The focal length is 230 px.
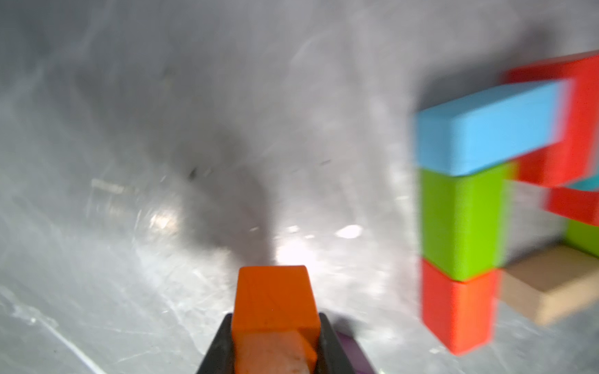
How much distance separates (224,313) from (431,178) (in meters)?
0.14

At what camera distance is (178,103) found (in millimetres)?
99

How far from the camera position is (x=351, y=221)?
14.1 centimetres

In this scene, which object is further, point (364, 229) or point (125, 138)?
point (364, 229)

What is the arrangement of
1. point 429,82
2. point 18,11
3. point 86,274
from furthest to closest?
point 429,82, point 86,274, point 18,11

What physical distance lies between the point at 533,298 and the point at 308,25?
0.23 meters

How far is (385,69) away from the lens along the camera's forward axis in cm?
12.1

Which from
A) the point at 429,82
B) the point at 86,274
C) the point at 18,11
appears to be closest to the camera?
the point at 18,11

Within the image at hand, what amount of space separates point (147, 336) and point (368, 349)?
0.15 metres

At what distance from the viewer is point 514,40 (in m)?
0.14

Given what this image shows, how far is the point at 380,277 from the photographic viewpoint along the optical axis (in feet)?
0.53

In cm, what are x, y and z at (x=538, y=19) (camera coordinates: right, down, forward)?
(12.9, -8.5, 13.7)

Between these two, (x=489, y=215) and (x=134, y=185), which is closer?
(x=134, y=185)

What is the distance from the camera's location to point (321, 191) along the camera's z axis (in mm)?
130

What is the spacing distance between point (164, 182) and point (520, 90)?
0.17 metres

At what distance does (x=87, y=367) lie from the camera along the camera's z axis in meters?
0.12

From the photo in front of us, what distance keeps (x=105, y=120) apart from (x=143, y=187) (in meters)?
0.03

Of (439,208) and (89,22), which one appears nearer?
(89,22)

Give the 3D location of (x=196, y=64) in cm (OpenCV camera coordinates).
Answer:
(-4.4, -4.9, 9.7)

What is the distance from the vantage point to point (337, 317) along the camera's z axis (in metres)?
0.16

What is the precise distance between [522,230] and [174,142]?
246mm

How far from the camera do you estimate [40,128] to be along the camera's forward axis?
0.09 m

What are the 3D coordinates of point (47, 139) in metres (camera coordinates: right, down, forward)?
(-0.104, -0.018, 0.088)
